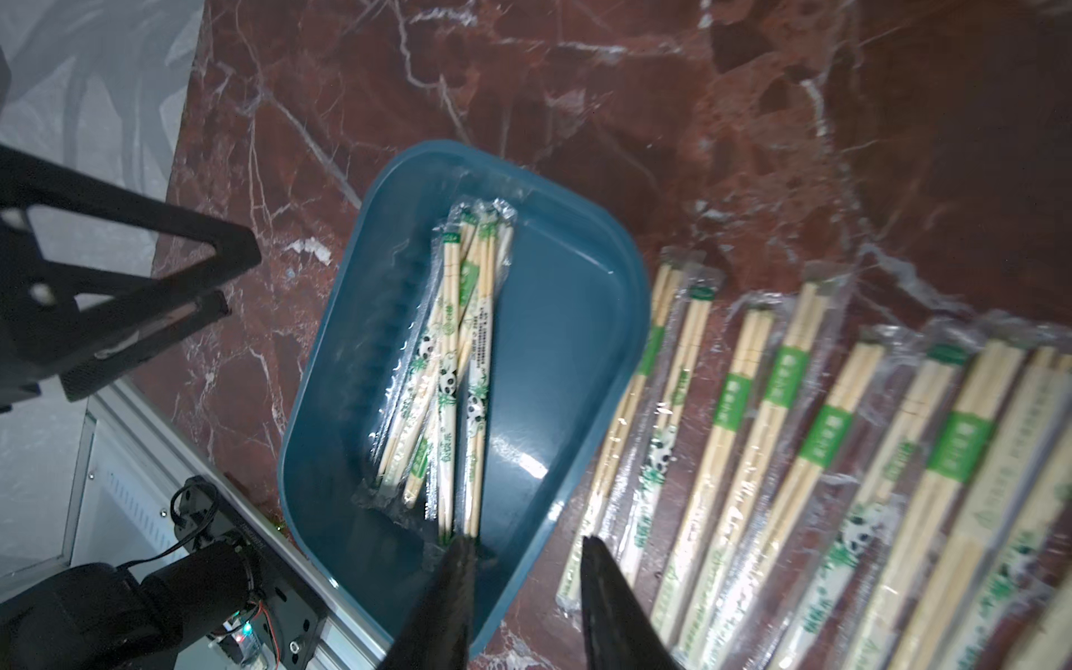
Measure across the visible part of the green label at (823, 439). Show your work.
Actual size ≈ 2.7 cm
Edge pixels: (813, 462), (839, 408)
Size in the image = √((839 − 813)² + (462 − 408)²) = 60 px
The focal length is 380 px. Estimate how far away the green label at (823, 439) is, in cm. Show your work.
Distance = focal length × actual size / size in the image = 380 × 2.7 / 60 = 17.1 cm
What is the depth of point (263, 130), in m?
0.33
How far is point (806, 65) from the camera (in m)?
0.18
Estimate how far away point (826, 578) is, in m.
0.18
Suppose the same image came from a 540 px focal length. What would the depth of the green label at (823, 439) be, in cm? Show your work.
Distance = focal length × actual size / size in the image = 540 × 2.7 / 60 = 24.3 cm
